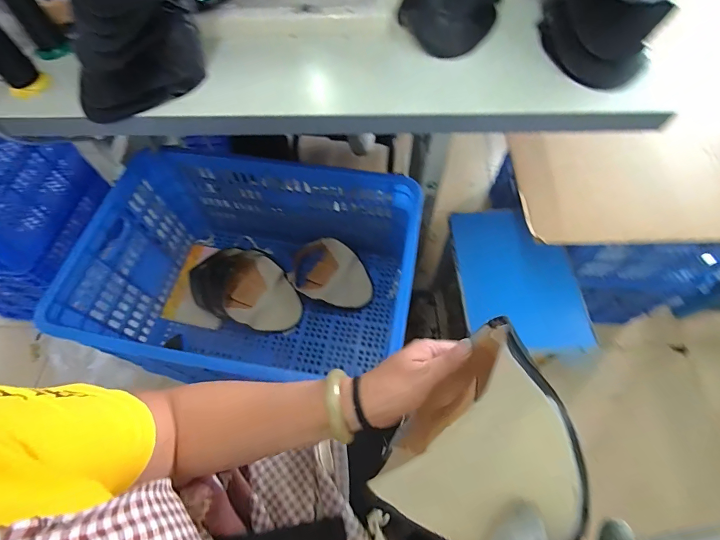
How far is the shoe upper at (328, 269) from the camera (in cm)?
88.9
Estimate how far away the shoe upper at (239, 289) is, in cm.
86.8
